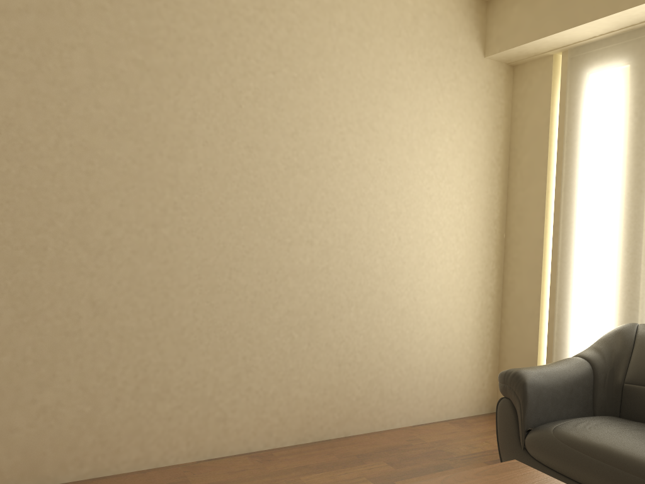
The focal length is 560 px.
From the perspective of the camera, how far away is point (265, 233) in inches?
127

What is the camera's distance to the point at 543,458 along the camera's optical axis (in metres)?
2.58

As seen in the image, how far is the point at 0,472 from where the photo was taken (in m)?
2.62

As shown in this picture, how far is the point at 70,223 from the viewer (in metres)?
2.72

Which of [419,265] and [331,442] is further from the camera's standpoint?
[419,265]

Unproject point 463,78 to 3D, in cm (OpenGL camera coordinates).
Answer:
(100, 115, -393)

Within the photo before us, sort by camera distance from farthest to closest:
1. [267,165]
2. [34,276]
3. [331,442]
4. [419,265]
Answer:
[419,265], [331,442], [267,165], [34,276]

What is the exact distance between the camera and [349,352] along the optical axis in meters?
3.54

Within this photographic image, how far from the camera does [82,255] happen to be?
2.76 m

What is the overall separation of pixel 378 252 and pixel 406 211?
0.35 metres

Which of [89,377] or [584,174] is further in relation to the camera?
[584,174]

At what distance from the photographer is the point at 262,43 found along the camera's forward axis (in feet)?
10.4

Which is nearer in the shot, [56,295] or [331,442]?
[56,295]

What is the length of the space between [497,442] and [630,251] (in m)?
1.42

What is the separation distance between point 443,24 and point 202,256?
7.52 ft

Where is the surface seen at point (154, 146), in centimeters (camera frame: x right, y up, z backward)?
(-88, 50, -291)

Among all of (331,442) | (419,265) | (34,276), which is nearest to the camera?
(34,276)

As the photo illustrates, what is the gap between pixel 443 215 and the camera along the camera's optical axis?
3.89 m

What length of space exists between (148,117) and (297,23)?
107 centimetres

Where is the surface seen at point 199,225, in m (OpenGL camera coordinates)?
(-0.67, 0.09, -3.04)

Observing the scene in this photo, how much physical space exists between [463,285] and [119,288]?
7.71ft

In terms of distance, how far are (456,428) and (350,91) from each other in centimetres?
235

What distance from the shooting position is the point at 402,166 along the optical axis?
3700 millimetres
